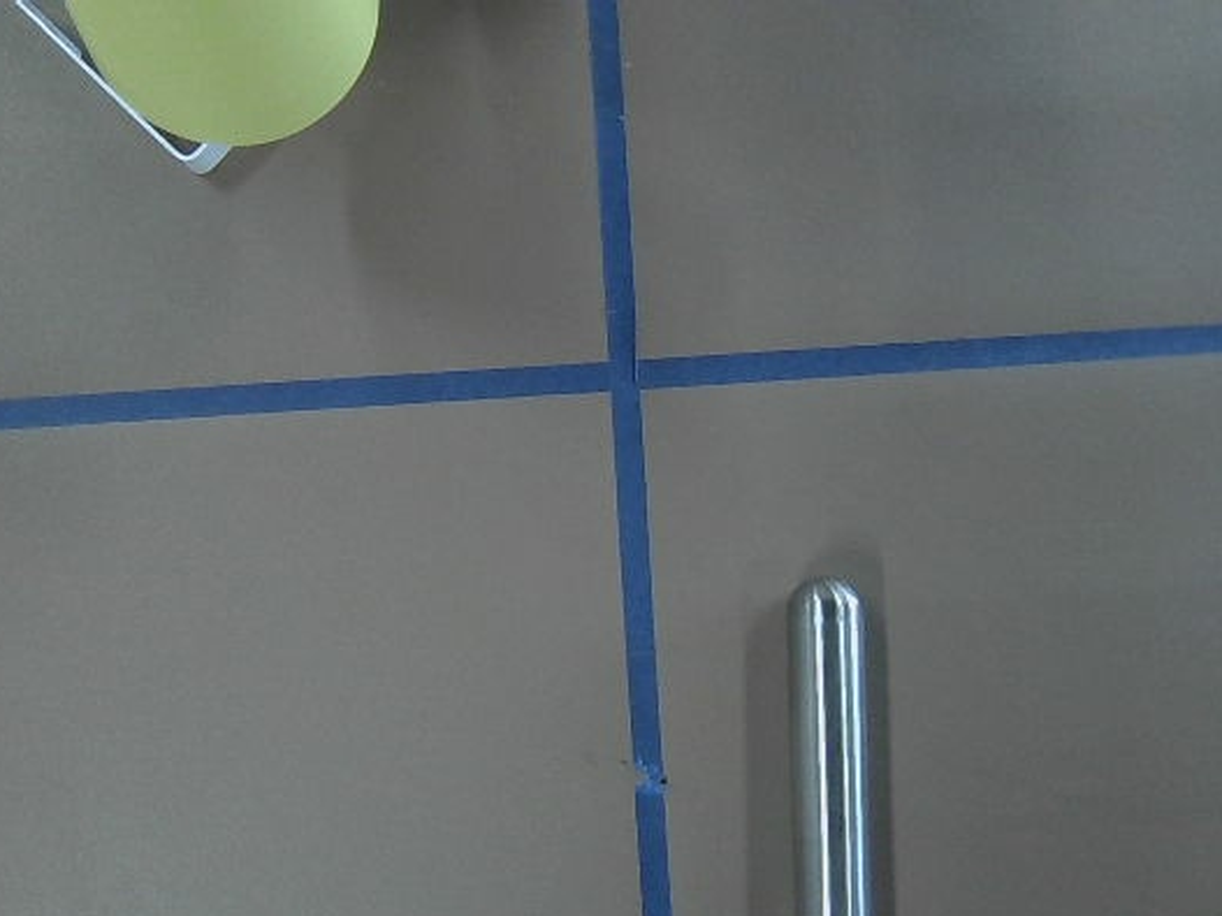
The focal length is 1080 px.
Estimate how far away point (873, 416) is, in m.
0.359
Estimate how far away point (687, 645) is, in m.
0.363
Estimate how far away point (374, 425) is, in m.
0.359
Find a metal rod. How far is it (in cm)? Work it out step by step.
Location: (826, 615)
Edge pixels: (799, 847), (866, 846)
Size in the image = sqrt((866 - 799)^2 + (847 - 846)^2) = 67 px
Physical size: about 2.1 cm
Distance = focal length * physical size / size in the image = 1080 * 2.1 / 67 = 33.9 cm
